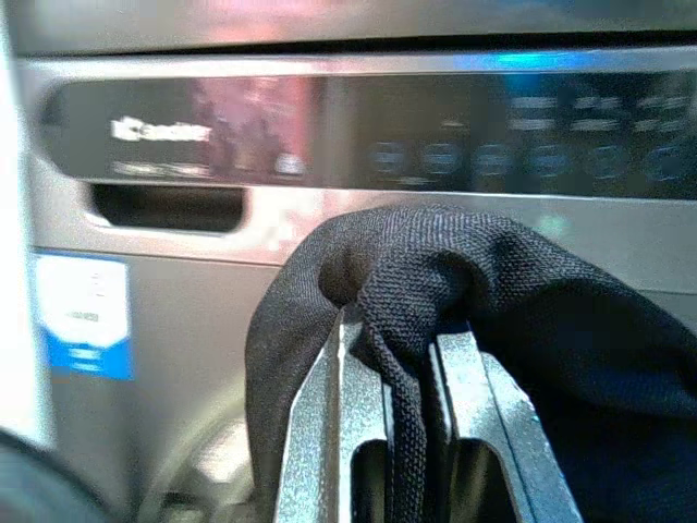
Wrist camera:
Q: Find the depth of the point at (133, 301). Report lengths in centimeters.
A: ~24.8 cm.
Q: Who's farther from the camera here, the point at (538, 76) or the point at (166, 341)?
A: The point at (166, 341).
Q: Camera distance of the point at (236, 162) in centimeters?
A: ~22.9 cm.
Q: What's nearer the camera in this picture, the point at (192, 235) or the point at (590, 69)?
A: The point at (590, 69).
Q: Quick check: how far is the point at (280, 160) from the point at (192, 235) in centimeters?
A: ~6.7 cm.
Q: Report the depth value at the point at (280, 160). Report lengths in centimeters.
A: ~22.2 cm.
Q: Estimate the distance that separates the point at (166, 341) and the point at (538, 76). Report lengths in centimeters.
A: ~23.9 cm.
